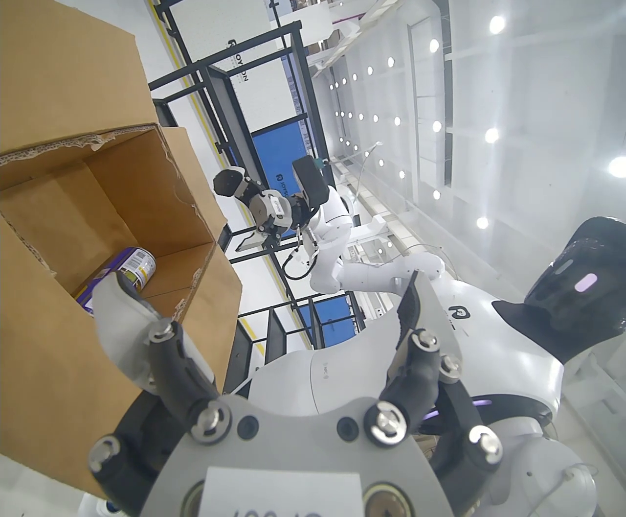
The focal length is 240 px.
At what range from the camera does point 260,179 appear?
1.286m

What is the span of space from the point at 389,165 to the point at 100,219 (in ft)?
22.103

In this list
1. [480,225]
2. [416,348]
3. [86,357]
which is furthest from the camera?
[480,225]

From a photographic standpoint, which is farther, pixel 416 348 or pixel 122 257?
pixel 122 257

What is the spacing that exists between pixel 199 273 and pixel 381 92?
6588 mm

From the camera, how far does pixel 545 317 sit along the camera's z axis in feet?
1.328

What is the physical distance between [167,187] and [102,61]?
0.657 ft

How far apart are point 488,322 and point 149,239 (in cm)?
66.1

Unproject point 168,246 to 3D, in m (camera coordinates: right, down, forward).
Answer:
(-0.270, -0.035, 0.481)

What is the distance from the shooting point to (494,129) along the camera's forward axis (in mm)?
3681

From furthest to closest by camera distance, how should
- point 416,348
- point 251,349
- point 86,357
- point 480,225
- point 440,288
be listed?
1. point 480,225
2. point 251,349
3. point 440,288
4. point 86,357
5. point 416,348

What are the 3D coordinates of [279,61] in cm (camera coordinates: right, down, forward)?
(-20.0, -211.5, 237.2)

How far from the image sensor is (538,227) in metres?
3.652

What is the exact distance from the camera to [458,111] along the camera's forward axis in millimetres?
4059

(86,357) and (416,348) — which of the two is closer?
(416,348)

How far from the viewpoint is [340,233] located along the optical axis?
0.499 m

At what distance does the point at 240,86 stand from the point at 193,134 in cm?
73.7

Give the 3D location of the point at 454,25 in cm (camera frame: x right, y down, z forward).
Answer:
(256.8, -392.8, 348.3)

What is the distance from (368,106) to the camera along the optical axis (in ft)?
18.975

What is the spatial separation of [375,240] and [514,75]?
3943mm

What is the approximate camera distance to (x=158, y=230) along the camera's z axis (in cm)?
46.3

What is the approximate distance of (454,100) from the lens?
4054 mm

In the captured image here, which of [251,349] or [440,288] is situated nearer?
[440,288]
